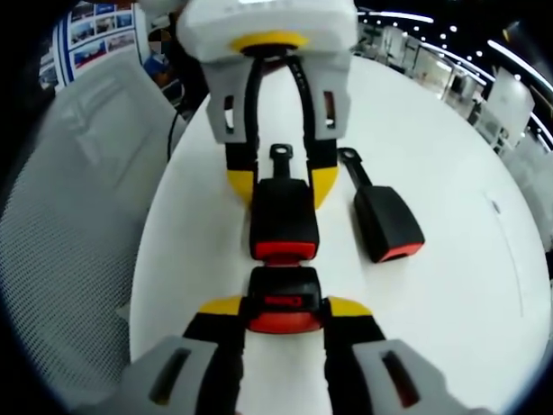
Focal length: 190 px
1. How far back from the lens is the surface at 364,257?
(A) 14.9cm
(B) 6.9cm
A
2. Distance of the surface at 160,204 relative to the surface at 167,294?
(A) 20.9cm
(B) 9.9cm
B
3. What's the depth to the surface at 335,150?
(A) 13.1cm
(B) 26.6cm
A
